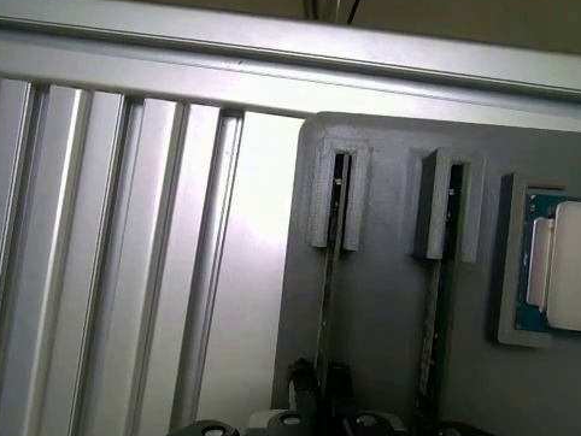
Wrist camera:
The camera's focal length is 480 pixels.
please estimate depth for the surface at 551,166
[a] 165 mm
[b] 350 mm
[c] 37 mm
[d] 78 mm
a
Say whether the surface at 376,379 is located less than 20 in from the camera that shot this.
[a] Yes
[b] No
a
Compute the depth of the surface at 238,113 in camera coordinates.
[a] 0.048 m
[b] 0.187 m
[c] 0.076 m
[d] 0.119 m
b
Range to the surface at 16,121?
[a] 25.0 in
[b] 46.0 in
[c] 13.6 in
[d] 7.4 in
d
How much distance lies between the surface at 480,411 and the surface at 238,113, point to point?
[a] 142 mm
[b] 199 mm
a
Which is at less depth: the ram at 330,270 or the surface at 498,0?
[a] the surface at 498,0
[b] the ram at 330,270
b
